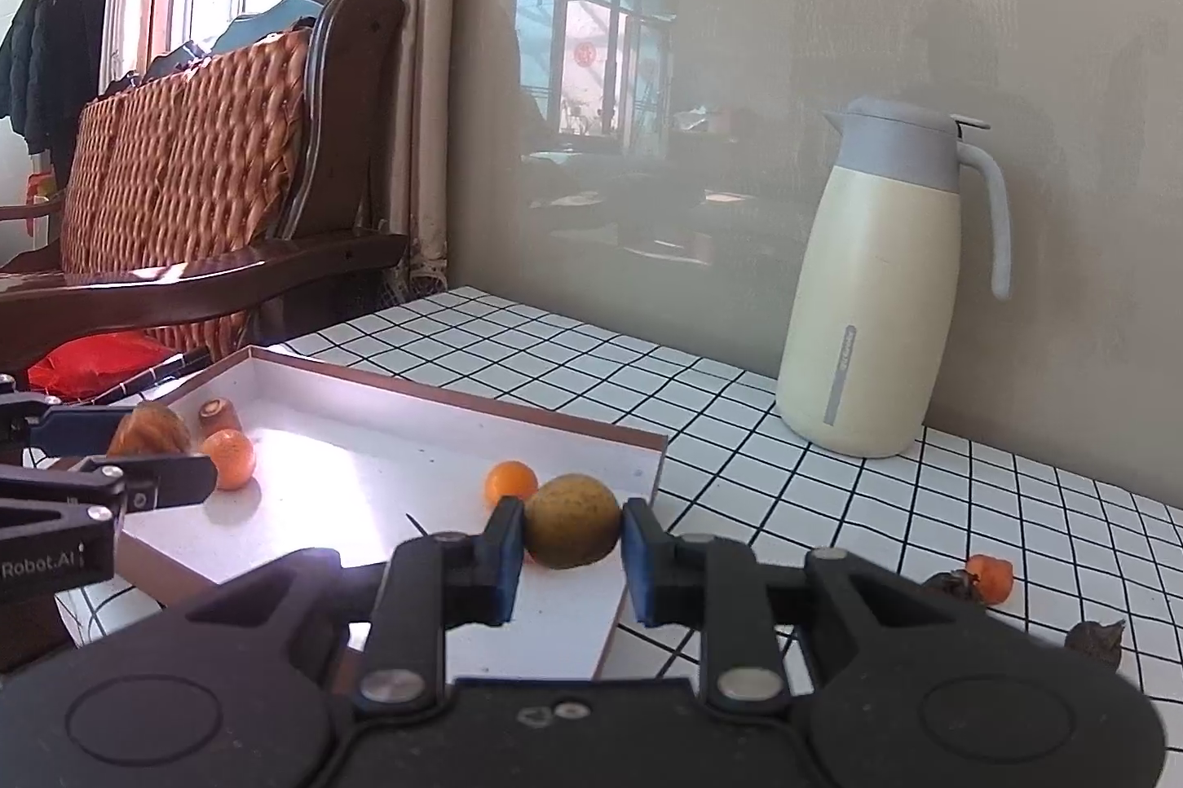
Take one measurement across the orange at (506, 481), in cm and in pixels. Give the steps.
Real span ≈ 3.1 cm
Endpoints: (485, 487), (536, 475)
Span in pixels = √((536 - 485)² + (487 - 475)²) = 52 px
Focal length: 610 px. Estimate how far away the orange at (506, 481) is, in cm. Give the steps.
Distance = focal length · real span / span in pixels = 610 · 3.1 / 52 = 36.4 cm
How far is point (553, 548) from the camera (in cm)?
13.4
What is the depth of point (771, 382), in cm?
56.9
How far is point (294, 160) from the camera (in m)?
0.667
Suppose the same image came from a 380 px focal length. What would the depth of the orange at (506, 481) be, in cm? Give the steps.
Distance = focal length · real span / span in pixels = 380 · 3.1 / 52 = 22.7 cm
